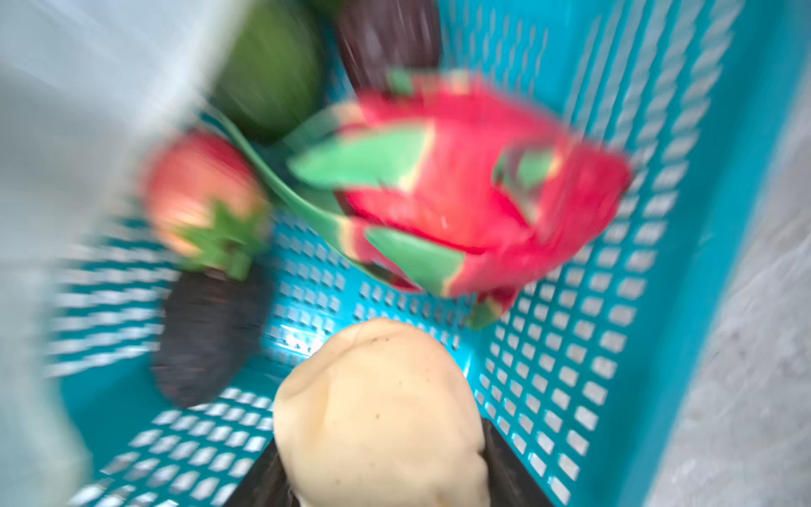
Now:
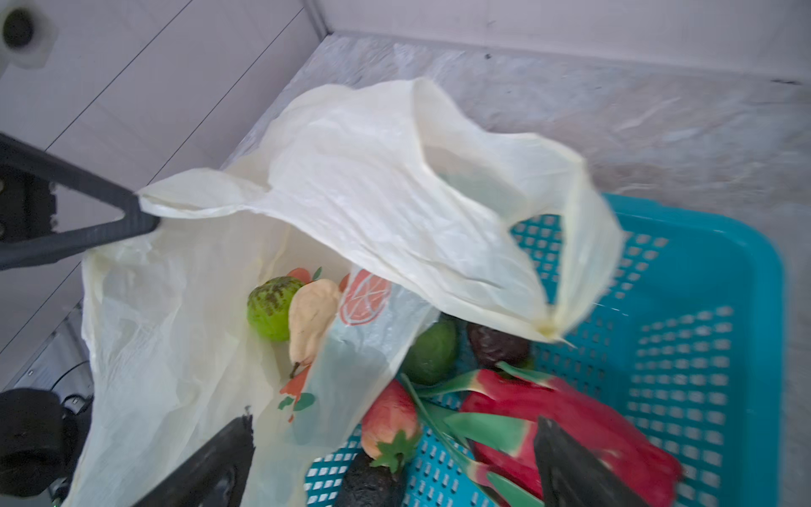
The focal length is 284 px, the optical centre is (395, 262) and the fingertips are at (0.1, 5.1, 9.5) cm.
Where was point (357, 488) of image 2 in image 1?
[181, 308]
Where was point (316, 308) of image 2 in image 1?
out of view
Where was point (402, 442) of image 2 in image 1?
[228, 222]
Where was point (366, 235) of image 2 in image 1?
out of view
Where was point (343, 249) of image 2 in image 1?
out of view
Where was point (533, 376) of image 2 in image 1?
[439, 74]
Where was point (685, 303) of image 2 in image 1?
out of view
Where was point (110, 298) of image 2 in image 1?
out of view
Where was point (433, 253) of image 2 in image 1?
out of view
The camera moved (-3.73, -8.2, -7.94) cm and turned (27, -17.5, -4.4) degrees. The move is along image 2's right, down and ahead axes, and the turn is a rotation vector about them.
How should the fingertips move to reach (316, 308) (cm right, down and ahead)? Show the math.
In image 1: out of view, so can't triangulate
Estimated depth: about 28.4 cm
Right of the camera: about -7.9 cm
Down from the camera: about 4.2 cm
From the fingertips = (right, down, depth) - fingertips = (-7.9, 4.2, 28.4) - (0.1, 5.1, 9.5) = (-8.0, -0.9, 18.9) cm
Is that point where the fingertips would close? no
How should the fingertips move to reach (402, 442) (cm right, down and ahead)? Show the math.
In image 1: (228, 222)
Lens distortion: small, but non-square pixels can throw off triangulation
Estimated depth: about 22.5 cm
Right of the camera: about 0.5 cm
Down from the camera: about 13.2 cm
From the fingertips = (right, down, depth) - fingertips = (0.5, 13.2, 22.5) - (0.1, 5.1, 9.5) = (0.4, 8.1, 13.0) cm
Is that point where the fingertips would close? no
